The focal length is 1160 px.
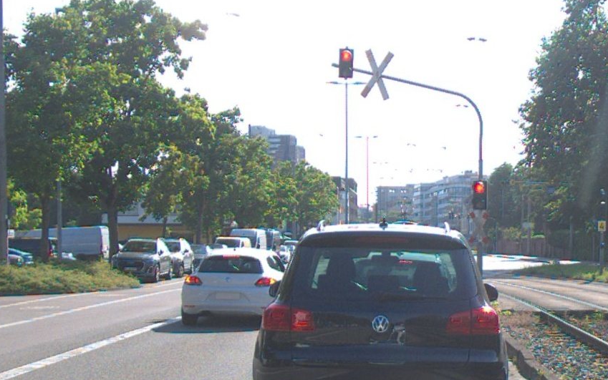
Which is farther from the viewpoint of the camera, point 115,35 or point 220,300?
point 115,35

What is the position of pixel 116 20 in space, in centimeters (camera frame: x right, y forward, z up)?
(-802, 5162, 695)

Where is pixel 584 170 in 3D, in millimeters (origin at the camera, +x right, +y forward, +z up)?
(17477, 70995, 1190)

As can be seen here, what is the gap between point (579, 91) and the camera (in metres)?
71.2

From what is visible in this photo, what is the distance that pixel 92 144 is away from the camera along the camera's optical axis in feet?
162

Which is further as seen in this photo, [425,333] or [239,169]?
[239,169]

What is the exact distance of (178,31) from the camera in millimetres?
53371

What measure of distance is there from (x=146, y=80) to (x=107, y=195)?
556 cm

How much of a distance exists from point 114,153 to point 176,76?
4.98 m

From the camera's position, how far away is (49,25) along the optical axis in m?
42.7

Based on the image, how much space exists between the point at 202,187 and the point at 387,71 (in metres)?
42.1

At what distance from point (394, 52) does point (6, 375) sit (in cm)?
1905

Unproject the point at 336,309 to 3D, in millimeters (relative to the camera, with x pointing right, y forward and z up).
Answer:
(219, 7661, -754)

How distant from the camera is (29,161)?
41057 mm

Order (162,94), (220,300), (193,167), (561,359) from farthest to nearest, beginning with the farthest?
(193,167), (162,94), (220,300), (561,359)

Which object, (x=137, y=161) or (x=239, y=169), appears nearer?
(x=137, y=161)

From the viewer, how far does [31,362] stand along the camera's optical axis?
15.0 m

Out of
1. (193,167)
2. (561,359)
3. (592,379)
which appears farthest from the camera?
(193,167)

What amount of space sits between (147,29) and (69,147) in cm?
1034

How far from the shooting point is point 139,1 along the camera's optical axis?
51.9 m

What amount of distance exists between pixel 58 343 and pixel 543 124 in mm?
60455

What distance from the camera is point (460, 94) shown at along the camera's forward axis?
30.9m

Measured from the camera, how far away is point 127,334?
1926cm
